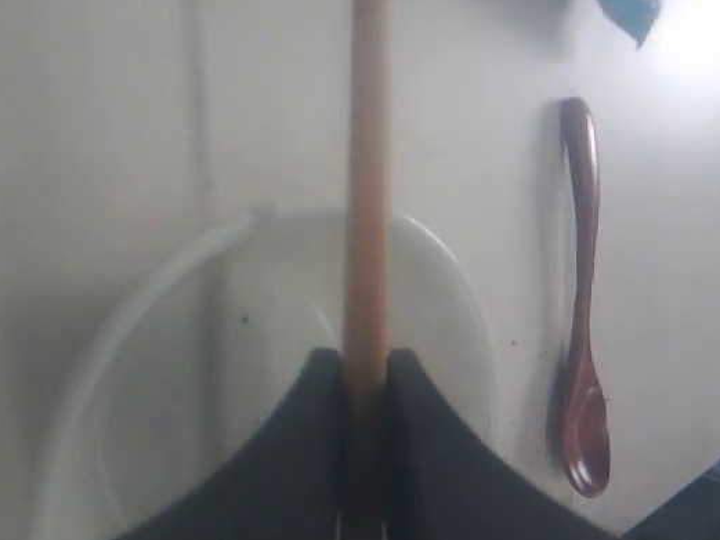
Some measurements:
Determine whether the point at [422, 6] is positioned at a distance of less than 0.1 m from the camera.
no

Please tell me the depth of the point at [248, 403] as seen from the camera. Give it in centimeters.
about 20.8 cm

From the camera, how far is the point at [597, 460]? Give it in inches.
about 12.8 in

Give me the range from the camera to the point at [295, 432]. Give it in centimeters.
about 8.7 cm

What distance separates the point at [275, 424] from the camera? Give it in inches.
about 3.6 in

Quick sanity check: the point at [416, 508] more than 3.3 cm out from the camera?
yes

